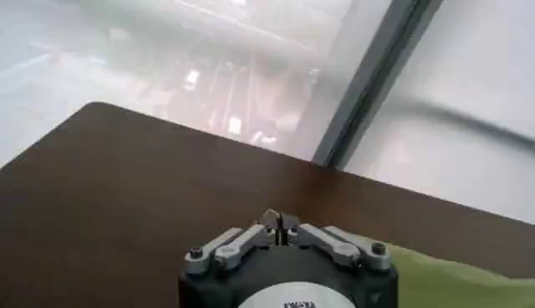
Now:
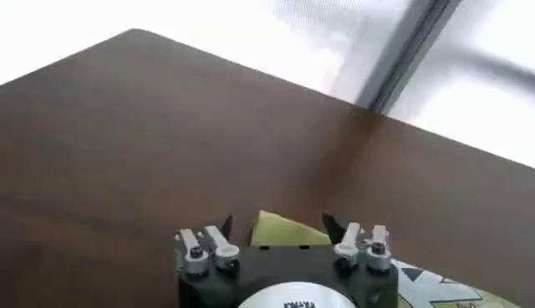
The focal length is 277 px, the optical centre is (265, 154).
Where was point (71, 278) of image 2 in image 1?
out of view
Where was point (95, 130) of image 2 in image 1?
[46, 256]
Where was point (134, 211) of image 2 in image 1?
out of view
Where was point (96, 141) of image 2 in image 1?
[47, 271]
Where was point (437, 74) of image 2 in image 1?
[391, 123]
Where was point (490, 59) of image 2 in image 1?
[435, 109]
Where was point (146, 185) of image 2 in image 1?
out of view
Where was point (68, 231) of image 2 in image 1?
out of view
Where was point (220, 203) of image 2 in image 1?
out of view
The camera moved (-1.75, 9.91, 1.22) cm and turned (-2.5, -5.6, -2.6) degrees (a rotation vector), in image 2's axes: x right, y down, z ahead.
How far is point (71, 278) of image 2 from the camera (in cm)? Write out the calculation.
Match in image 1: out of view, so can't triangulate
Estimated depth ≈ 16.7 cm
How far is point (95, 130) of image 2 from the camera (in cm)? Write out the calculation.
Match in image 1: (46, 256)
Lens distortion: small
Corrected for the turn = (46, 256) rotated by (2.5, 5.6, 2.6) degrees = (86, 228)
Parallax in y = 228 - 130 = 98 px
Pixels from centre = 228 - 154 = 74 px
Depth = (focal length · move down - pixels from centre · move ahead) / parallax = (277 · 9.91 - 74 · 1.22) / 98 = (2745.07 - 90.28) / 98 = 2654.79 / 98 = 27.1 cm
